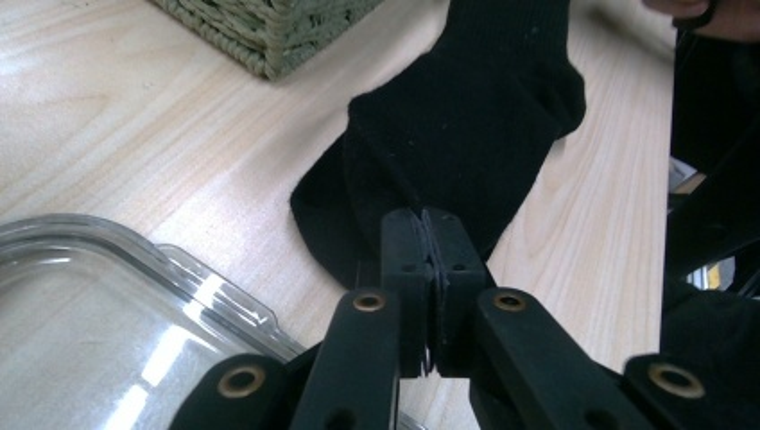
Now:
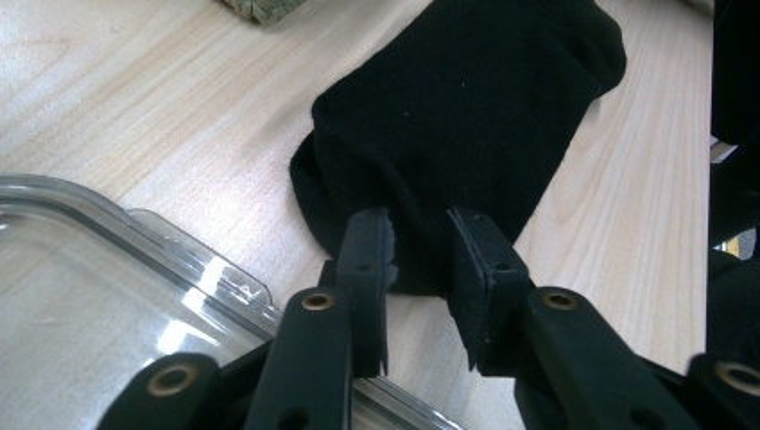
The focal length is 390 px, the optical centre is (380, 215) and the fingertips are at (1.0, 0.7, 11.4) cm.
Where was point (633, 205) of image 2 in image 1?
[596, 241]
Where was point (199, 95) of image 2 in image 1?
[217, 143]
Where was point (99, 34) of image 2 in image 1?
[133, 91]
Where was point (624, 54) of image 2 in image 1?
[584, 103]
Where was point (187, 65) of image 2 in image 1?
[206, 116]
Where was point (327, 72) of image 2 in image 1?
[327, 122]
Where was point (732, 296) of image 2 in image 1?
[690, 323]
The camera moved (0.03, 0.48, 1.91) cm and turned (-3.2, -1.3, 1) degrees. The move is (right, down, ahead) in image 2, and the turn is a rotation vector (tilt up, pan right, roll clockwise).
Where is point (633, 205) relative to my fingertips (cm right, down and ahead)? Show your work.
In image 1: (596, 241)
Lens distortion: small
Without the rotation = (596, 241) rotated by (3.2, 1.3, -1) degrees = (608, 215)
Shift in x = 608 - 633 = -25 px
Pixels from centre = 608 - 380 = 228 px
Depth = (focal length * move right - pixels from centre * move ahead) / shift = (390 * 0.03 - 228 * 1.91) / (-25) = (11.7 - 435.48) / (-25) = -423.78 / (-25) = 17.0 cm
Right of the camera = (x - centre x) * depth / focal length = (633 - 380) * 17.0 / 390 = 11.0 cm
Down from the camera = (y - centre y) * depth / focal length = (205 - 215) * 17.0 / 390 = -0.4 cm
From the fingertips = (right, down, depth) - fingertips = (11.0, -0.4, 17.0) - (1.0, 0.7, 11.4) = (10.0, -1.1, 5.6) cm
Is that point where the fingertips would close? no
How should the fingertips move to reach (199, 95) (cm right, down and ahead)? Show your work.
In image 1: (217, 143)
Lens distortion: small
Without the rotation = (217, 143) rotated by (3.2, 1.3, -1) degrees = (224, 124)
Shift in y = 124 - 95 = 29 px
Pixels from centre = 124 - 215 = -91 px
Depth = (focal length * move down - pixels from centre * move ahead) / shift = (390 * 0.48 - (-91) * 1.91) / 29 = (187.2 - (-173.81)) / 29 = 361.01 / 29 = 12.4 cm
Right of the camera = (x - centre x) * depth / focal length = (199 - 380) * 12.4 / 390 = -5.8 cm
Down from the camera = (y - centre y) * depth / focal length = (95 - 215) * 12.4 / 390 = -3.8 cm
From the fingertips = (right, down, depth) - fingertips = (-5.8, -3.8, 12.4) - (1.0, 0.7, 11.4) = (-6.8, -4.5, 1.0) cm
Is that point where the fingertips would close? no
